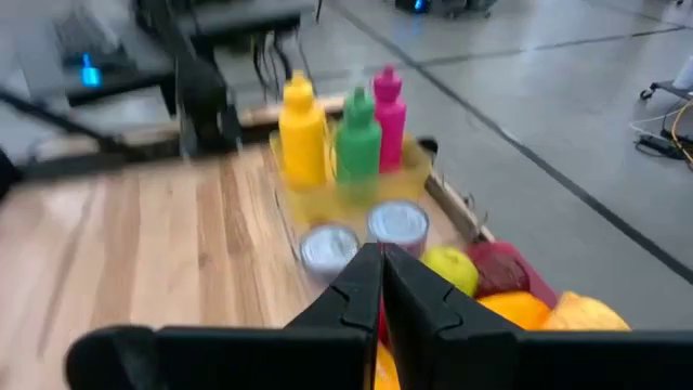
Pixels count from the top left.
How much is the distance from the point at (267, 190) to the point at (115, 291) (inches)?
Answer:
about 11.0 inches
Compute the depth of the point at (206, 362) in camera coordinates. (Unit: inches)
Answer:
about 1.4 inches
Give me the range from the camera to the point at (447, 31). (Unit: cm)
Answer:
about 416.5 centimetres
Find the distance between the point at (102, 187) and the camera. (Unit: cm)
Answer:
about 64.9 centimetres
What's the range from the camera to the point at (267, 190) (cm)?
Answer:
about 64.7 centimetres
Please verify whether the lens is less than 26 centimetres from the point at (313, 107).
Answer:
no
